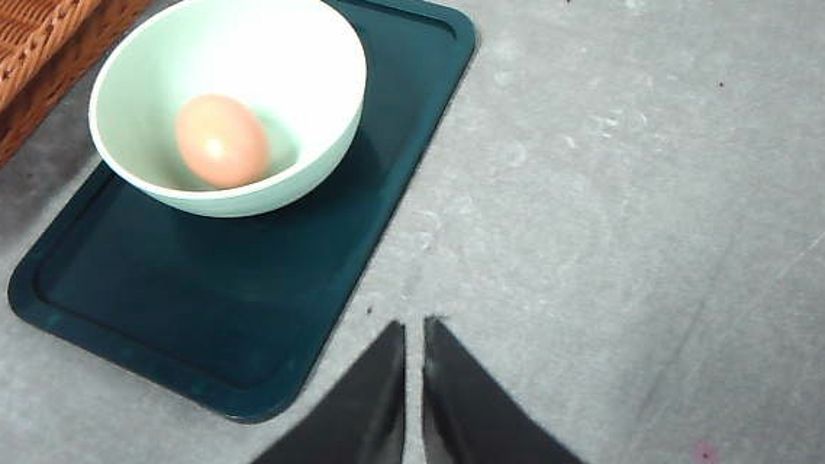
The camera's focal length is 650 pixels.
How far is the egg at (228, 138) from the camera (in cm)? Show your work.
True size ~ 4.3 cm
Edges: (181, 154), (264, 126)
Size in the image = sqrt((264 - 181)**2 + (154 - 126)**2) = 88 px
Distance = focal length * true size / size in the image = 650 * 4.3 / 88 = 31.8 cm
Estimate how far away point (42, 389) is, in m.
0.307
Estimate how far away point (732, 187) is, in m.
0.342
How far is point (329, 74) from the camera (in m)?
0.349
